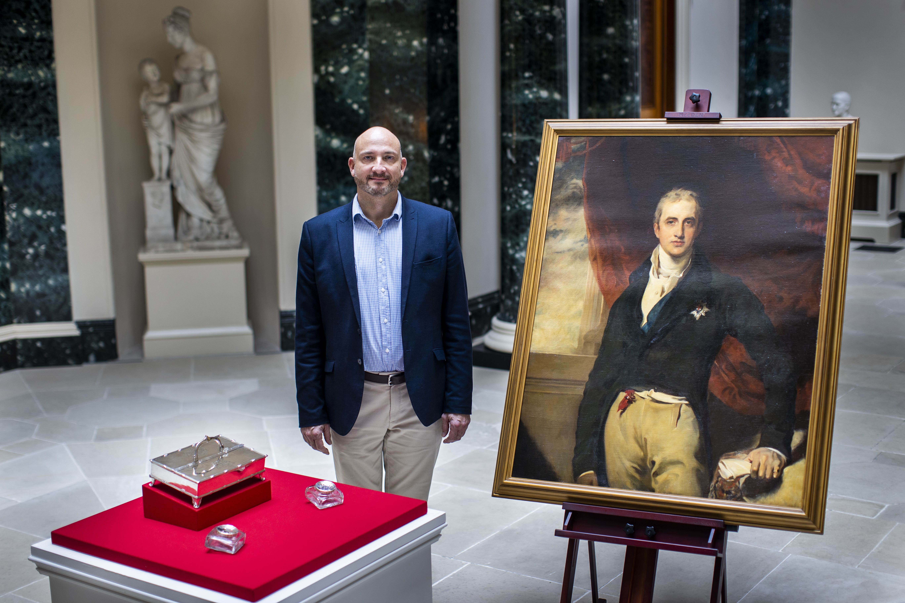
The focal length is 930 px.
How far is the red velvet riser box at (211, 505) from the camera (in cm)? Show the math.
Opposite edges: (143, 504), (271, 498)
Actual size: about 31.8 cm
Size in the image = sqrt((271 - 143)^2 + (504 - 498)^2) = 128 px
Depth = focal length * actual size / size in the image = 930 * 31.8 / 128 = 231.0 cm
